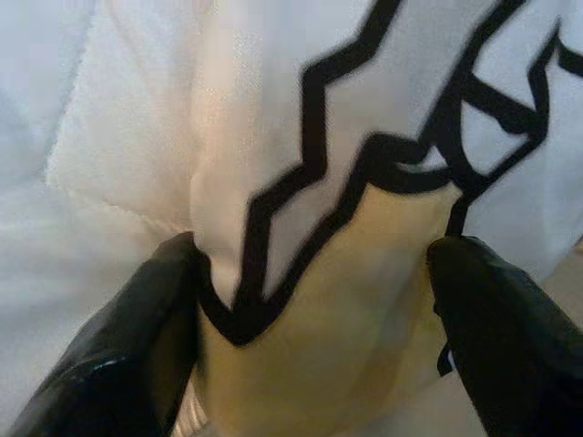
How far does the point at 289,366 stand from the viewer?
0.085m

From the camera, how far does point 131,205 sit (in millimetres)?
88

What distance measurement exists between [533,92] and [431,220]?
0.041 meters

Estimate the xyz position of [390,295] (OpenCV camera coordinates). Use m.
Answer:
(0.024, 0.019, 0.093)

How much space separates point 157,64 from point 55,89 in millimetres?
22

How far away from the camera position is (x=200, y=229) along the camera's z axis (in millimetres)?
78

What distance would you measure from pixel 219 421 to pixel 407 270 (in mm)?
59

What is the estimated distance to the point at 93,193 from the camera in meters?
0.085

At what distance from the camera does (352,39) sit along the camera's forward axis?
0.070 meters

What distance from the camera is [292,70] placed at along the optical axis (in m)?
0.068

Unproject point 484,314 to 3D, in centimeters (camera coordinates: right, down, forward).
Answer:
(3.8, 1.9, 7.4)

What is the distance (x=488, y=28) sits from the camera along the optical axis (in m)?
0.079

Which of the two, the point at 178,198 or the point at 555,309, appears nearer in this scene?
the point at 555,309

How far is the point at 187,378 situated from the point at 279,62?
0.067 metres

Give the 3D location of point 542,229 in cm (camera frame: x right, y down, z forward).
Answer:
(7.9, 0.3, 11.6)

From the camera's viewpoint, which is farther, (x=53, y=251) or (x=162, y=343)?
(x=53, y=251)

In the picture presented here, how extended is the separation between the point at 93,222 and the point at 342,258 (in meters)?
0.059

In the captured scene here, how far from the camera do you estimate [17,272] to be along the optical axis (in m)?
0.085

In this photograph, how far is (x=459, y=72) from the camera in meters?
0.080

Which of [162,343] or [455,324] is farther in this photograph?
[455,324]

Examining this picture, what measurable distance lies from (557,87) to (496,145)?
2.4 cm
